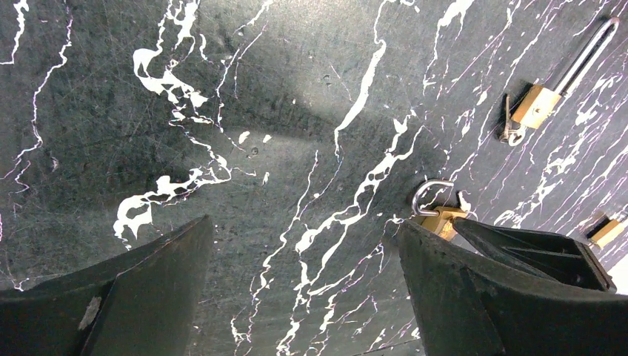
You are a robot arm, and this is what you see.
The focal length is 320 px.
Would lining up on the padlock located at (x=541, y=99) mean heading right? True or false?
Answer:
True.
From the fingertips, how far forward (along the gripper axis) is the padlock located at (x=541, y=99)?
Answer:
94 mm.
